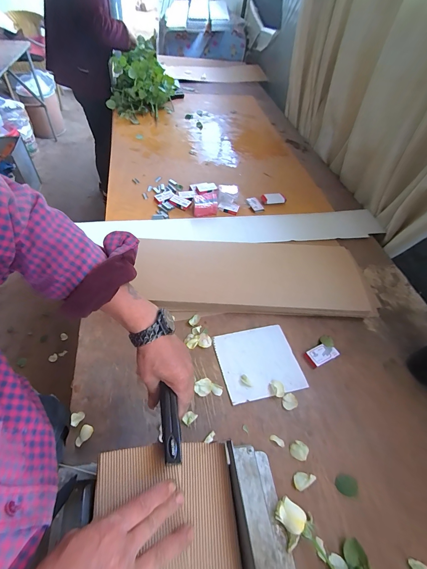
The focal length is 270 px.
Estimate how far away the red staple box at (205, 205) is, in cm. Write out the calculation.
Endpoints: (205, 192), (205, 217)
Real span ≈ 8.3 cm
Span in pixels = 217 - 192 = 25 px
Depth = focal length × real span / span in pixels = 270 × 8.3 / 25 = 89.6 cm
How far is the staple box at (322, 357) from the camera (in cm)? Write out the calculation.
Endpoints: (309, 362), (335, 348)
Real span ≈ 6.9 cm
Span in pixels = √((335 - 309)² + (362 - 348)²) = 30 px
Depth = focal length × real span / span in pixels = 270 × 6.9 / 30 = 62.1 cm
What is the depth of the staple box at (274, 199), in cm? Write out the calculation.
Endpoints: (260, 200), (285, 198)
Real span ≈ 8.9 cm
Span in pixels = √((285 - 260)² + (200 - 198)²) = 25 px
Depth = focal length × real span / span in pixels = 270 × 8.9 / 25 = 96.1 cm
